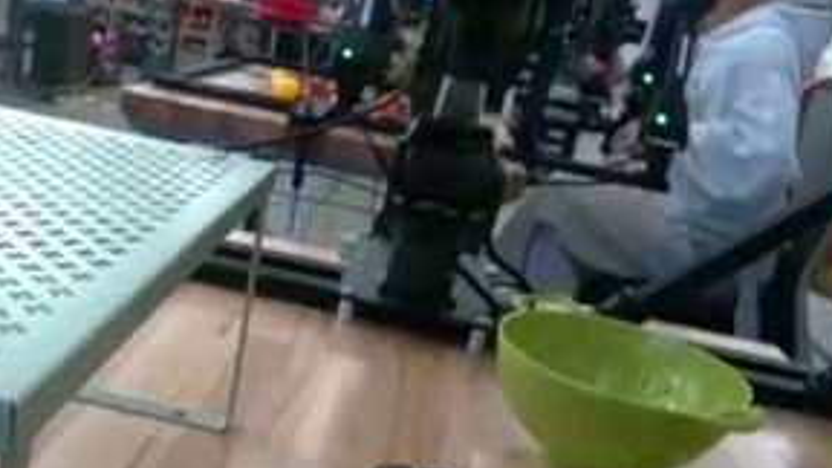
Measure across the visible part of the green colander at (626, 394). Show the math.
Actual size ≈ 14.4 cm
Opposite edges: (504, 394), (749, 394)
Apparent size = 749 - 504 = 245 px
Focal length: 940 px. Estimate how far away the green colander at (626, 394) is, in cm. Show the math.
Depth = focal length · actual size / apparent size = 940 · 14.4 / 245 = 55.2 cm
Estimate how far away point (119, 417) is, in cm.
52.2
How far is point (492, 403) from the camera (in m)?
0.649
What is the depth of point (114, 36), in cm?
365.4
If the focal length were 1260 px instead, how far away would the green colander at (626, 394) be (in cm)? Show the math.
Depth = focal length · actual size / apparent size = 1260 · 14.4 / 245 = 74.1 cm
